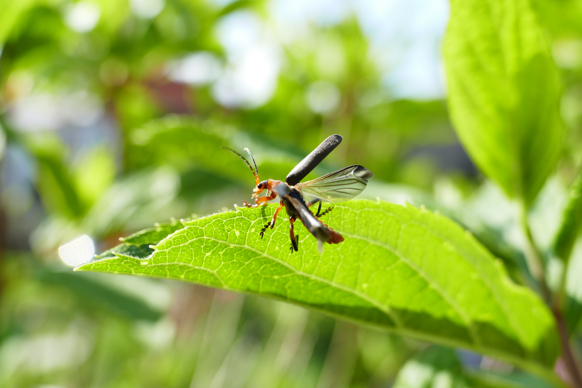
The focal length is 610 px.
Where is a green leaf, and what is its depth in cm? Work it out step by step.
Position in the image: (364, 277)
Edge pixels: (81, 266), (549, 312)
Apparent size = sqrt((549 - 81)^2 + (312 - 266)^2) = 470 px
True size ≈ 6.3 cm
Distance = focal length * true size / apparent size = 610 * 6.3 / 470 = 8.2 cm
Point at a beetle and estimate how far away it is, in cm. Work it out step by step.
Position in the image: (309, 192)
Edge pixels: (245, 206), (373, 175)
Apparent size = sqrt((373 - 245)^2 + (206 - 175)^2) = 132 px
True size ≈ 1.9 cm
Distance = focal length * true size / apparent size = 610 * 1.9 / 132 = 8.8 cm
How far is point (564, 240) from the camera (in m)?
0.091
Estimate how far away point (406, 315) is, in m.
0.085
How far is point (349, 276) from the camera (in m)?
0.081
